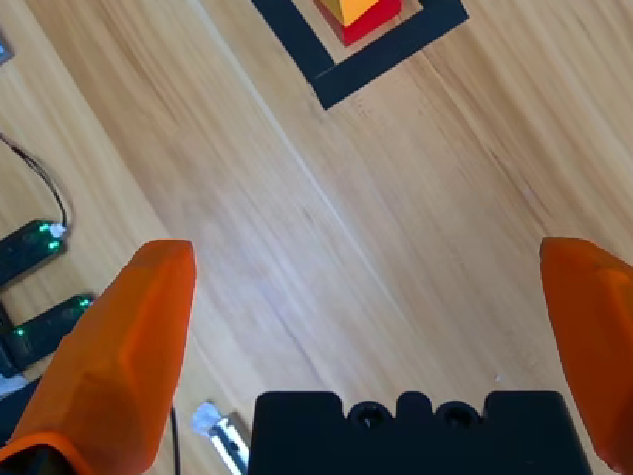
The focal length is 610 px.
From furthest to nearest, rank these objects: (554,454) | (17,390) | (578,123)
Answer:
(17,390) > (578,123) > (554,454)

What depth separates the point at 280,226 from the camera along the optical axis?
1.189ft

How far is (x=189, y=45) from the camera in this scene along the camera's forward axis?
0.371 m

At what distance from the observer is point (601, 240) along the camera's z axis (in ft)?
1.124

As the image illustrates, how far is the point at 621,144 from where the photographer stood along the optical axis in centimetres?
34.3

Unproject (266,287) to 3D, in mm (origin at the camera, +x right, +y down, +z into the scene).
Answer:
(-29, 29, 362)

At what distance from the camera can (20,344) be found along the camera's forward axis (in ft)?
1.194

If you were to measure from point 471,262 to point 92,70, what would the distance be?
0.847 ft

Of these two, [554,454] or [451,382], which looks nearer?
[554,454]

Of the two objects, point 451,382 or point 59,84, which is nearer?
point 451,382

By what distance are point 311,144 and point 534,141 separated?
0.131m

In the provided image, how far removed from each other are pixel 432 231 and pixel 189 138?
0.156m

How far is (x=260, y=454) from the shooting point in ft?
0.249

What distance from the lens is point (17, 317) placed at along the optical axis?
0.377 meters

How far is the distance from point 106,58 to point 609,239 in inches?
12.62

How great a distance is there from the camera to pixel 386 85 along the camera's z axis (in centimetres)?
35.8

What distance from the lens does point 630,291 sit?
0.113 meters

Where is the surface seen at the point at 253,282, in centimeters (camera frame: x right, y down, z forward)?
(-3.7, 2.6, 36.3)

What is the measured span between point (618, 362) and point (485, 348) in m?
0.247

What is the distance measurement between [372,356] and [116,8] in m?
0.263

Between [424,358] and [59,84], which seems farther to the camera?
[59,84]

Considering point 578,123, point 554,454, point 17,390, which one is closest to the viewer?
point 554,454

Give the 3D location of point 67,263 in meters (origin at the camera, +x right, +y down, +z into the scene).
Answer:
(-0.151, 0.016, 0.375)
